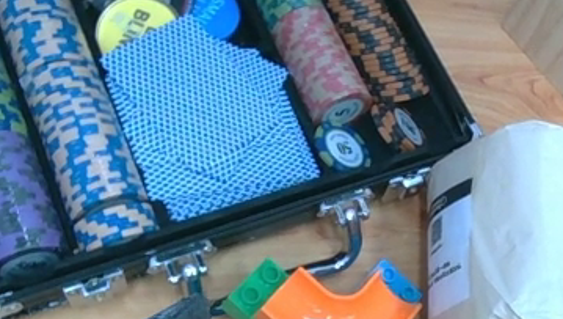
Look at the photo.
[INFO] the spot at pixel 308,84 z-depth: 41.8 centimeters
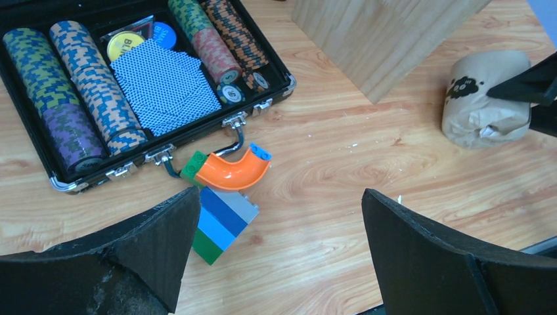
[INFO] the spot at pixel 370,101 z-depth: 45.3 centimeters
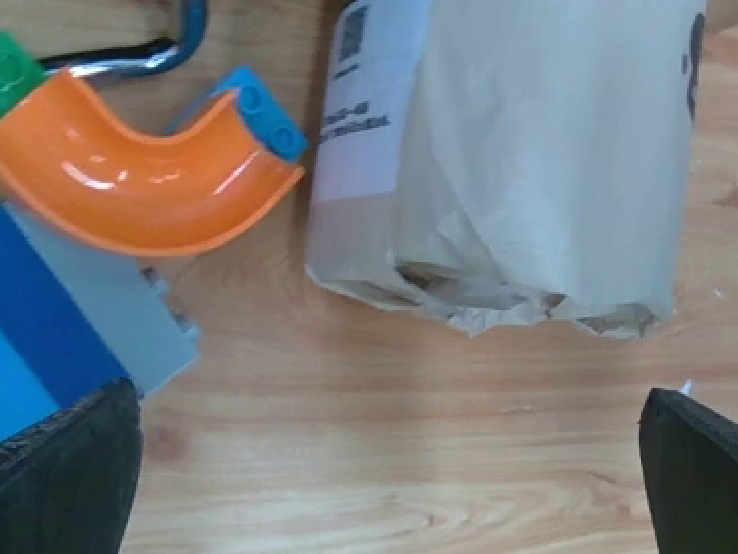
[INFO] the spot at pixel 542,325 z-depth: 33.5 centimeters
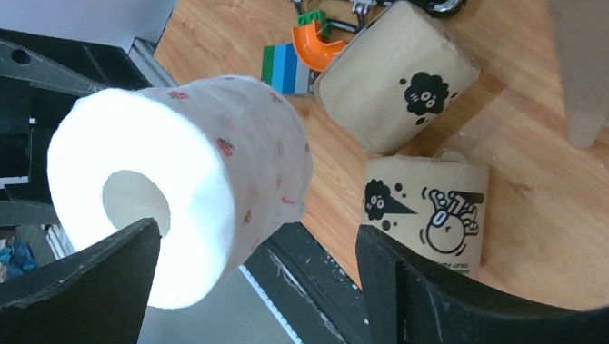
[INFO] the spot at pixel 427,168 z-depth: 34.1 centimeters
